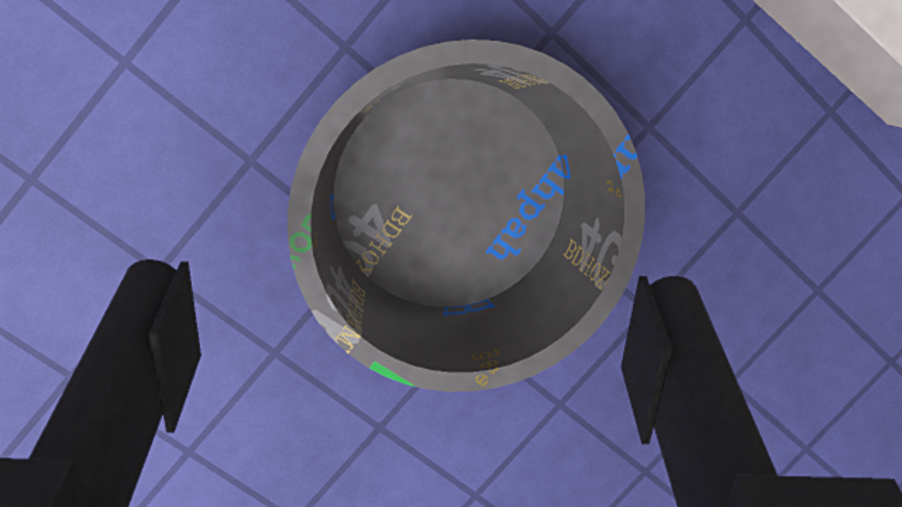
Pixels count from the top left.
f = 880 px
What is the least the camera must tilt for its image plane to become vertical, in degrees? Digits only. 71
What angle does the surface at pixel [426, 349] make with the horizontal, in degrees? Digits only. 79
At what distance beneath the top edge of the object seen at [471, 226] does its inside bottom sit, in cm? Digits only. 2.8
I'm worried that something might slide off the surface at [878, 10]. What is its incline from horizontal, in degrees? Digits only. 0
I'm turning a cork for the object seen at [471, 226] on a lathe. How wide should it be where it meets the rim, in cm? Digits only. 6.8
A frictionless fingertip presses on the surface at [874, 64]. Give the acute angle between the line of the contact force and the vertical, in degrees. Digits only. 90
